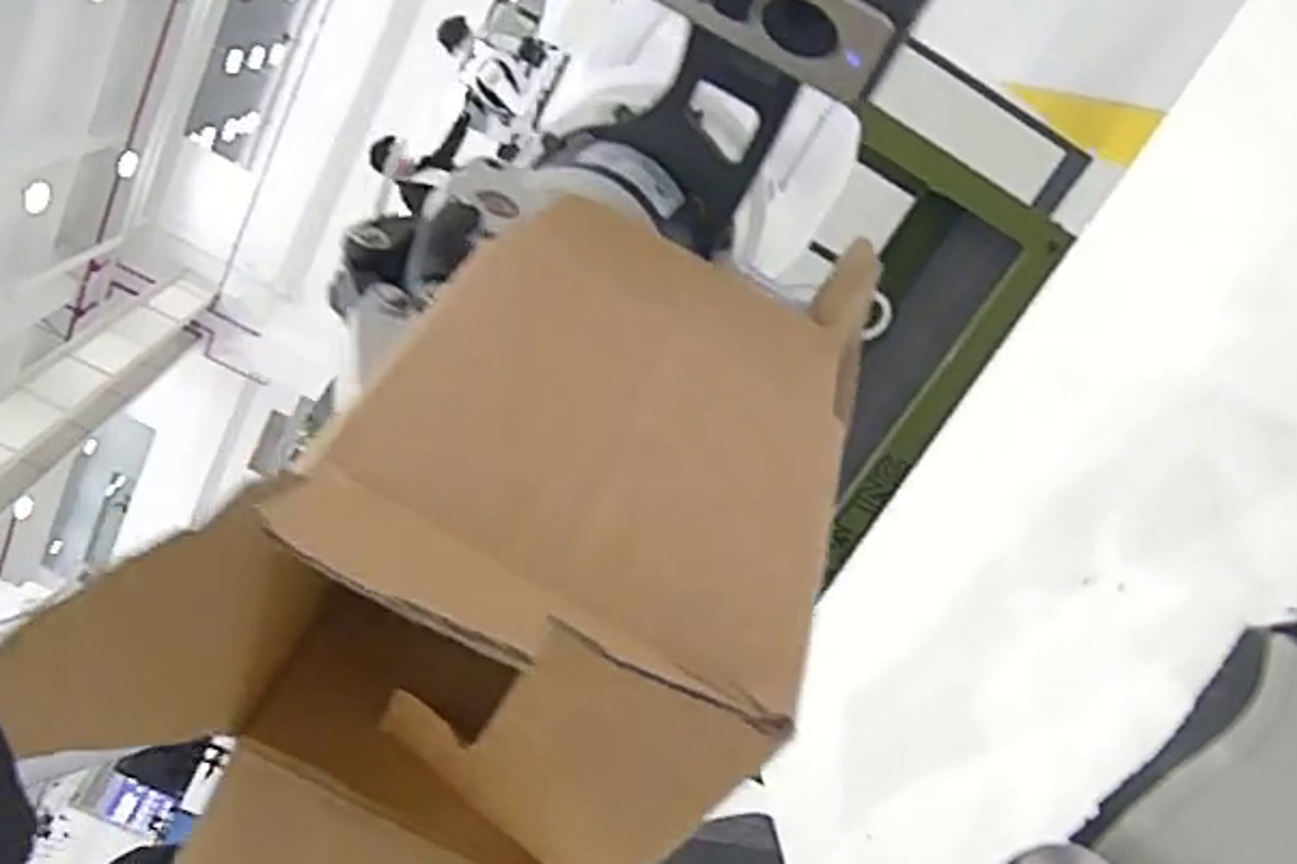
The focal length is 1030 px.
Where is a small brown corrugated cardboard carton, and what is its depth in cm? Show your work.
Position in the image: (498, 645)
Edge pixels: (362, 402), (703, 816)
Size in pixels = sqrt((703 - 362)^2 + (816 - 402)^2) = 536 px
Real size ≈ 8.7 cm
Distance from the camera = focal length * real size / size in pixels = 1030 * 8.7 / 536 = 16.7 cm
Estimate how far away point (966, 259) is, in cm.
104.2
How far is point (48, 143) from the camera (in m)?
6.040
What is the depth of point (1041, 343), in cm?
57.2
